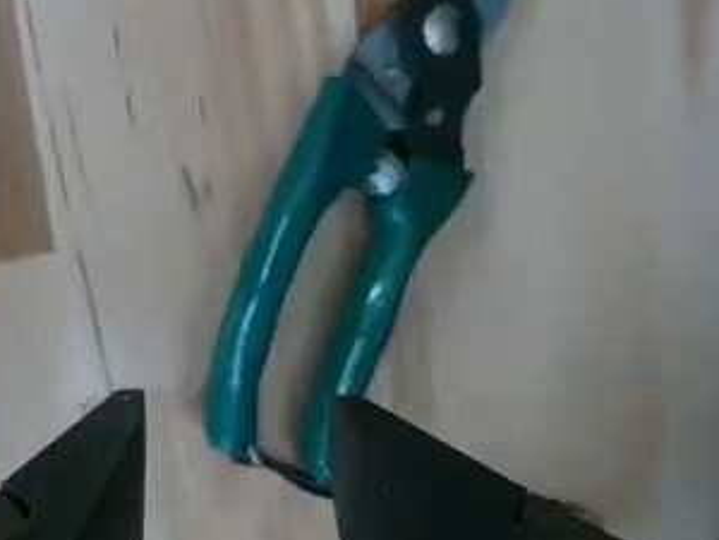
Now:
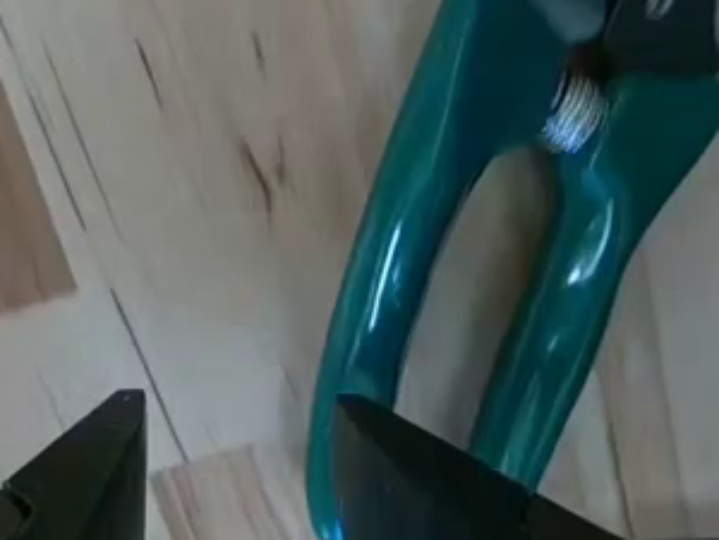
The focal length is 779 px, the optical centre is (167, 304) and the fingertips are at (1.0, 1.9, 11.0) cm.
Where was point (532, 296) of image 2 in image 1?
[357, 285]
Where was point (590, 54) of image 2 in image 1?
[397, 139]
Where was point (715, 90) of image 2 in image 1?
[460, 176]
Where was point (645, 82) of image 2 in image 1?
[424, 164]
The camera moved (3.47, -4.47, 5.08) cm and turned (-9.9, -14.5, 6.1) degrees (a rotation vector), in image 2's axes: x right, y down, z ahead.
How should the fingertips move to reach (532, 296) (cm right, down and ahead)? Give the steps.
In image 1: (357, 285)
Lens distortion: small
Corrected for the turn = (357, 285) rotated by (9.9, 14.5, -6.1) degrees = (581, 104)
Parallax in y = 104 − 296 = -192 px
Pixels from centre = 104 − 304 = -200 px
Depth = (focal length × move down − pixels from centre × move ahead) ÷ parallax = (779 × (-4.47) − (-200) × 5.08) ÷ (-192) = (-3482.13 − (-1016)) ÷ (-192) = -2466.13 ÷ (-192) = 12.8 cm
Right of the camera = (x − centre x) × depth ÷ focal length = (532 − 167) × 12.8 ÷ 779 = 6.0 cm
Down from the camera = (y − centre y) × depth ÷ focal length = (296 − 304) × 12.8 ÷ 779 = -0.1 cm
From the fingertips = (right, down, depth) − fingertips = (6.0, -0.1, 12.8) − (1.0, 1.9, 11.0) = (5.0, -2.0, 1.8) cm
Would closing now pinch that exact spot? no
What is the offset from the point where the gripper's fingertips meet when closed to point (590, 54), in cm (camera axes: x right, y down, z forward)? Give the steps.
In image 1: (397, 139)
Lens distortion: small
Corrected for the turn = (397, 139) rotated by (9.9, 14.5, -6.1) degrees = (626, -79)
Parallax in y = -79 − 54 = -133 px
Pixels from centre = -79 − 304 = -383 px
Depth = (focal length × move down − pixels from centre × move ahead) ÷ parallax = (779 × (-4.47) − (-383) × 5.08) ÷ (-133) = (-3482.13 − (-1945.64)) ÷ (-133) = -1536.49 ÷ (-133) = 11.6 cm
Right of the camera = (x − centre x) × depth ÷ focal length = (590 − 167) × 11.6 ÷ 779 = 6.3 cm
Down from the camera = (y − centre y) × depth ÷ focal length = (54 − 304) × 11.6 ÷ 779 = -3.7 cm
From the fingertips = (right, down, depth) − fingertips = (6.3, -3.7, 11.6) − (1.0, 1.9, 11.0) = (5.3, -5.6, 0.6) cm
Would closing now pinch that exact spot? no
